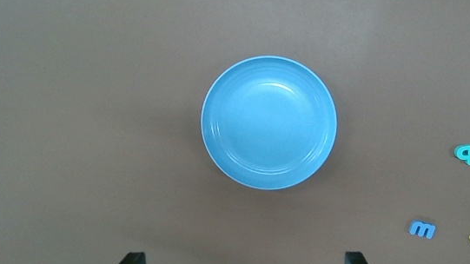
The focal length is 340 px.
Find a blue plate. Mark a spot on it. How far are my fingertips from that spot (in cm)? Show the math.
Where the fingertips would meet: at (246, 259), depth ≈ 16.4 cm
Blue plate: at (269, 113), depth ≈ 50.3 cm
Forward = object depth − fingertip depth = 50.3 − 16.4 = 33.9 cm
Right of the fingertips ≈ 1.3 cm
Down from the fingertips ≈ -9.1 cm
Straight-line distance = √(forward² + right² + down²) = √(33.9² + 1.3² + (-9.1)²) = 35.1 cm
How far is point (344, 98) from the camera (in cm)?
50.3
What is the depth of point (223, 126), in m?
0.505
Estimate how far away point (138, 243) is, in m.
0.561
